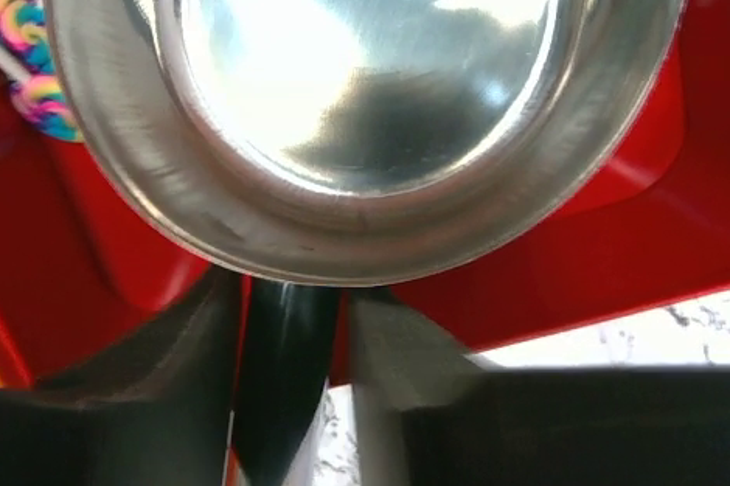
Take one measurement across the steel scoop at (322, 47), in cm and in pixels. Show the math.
True size ≈ 11.0 cm
Edge pixels: (52, 47), (667, 47)
Size in the image = 667 - 52 = 615 px
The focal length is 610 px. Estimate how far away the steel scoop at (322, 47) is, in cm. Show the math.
Distance from the camera = focal length · true size / size in the image = 610 · 11.0 / 615 = 10.9 cm
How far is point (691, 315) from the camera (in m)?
0.201
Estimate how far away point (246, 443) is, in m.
0.126
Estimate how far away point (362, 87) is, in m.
0.114
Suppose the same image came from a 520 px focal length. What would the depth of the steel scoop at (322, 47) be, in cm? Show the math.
Distance from the camera = focal length · true size / size in the image = 520 · 11.0 / 615 = 9.3 cm
